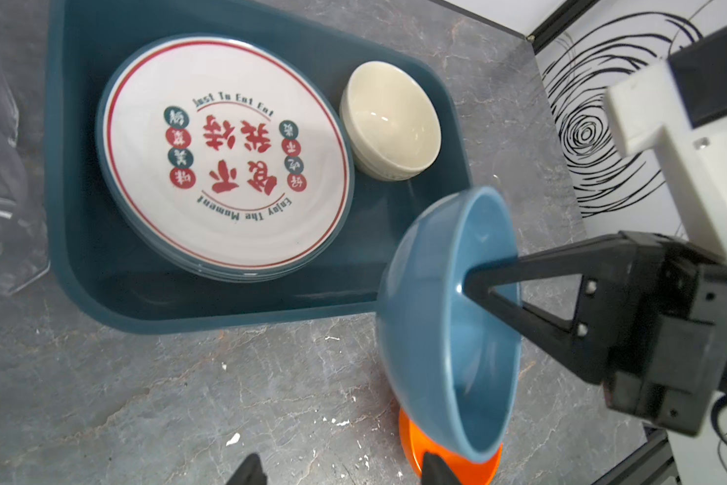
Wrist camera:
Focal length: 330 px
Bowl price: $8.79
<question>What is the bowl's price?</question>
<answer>The bowl's price is $8.79.</answer>
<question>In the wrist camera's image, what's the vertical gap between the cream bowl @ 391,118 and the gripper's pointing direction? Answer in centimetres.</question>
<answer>The vertical component of the cream bowl @ 391,118's offset from the gripper axis, in the wrist image, is 7.3 cm up.</answer>
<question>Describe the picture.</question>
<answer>A black robot gripper holds a blue bowl beside a teal tray containing printed white plates and cream bowls, on a grey marbled surface with an orange item below.</answer>
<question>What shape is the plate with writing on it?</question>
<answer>The plate is round.</answer>
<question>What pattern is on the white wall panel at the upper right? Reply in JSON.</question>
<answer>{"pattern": "black swirling lines"}</answer>
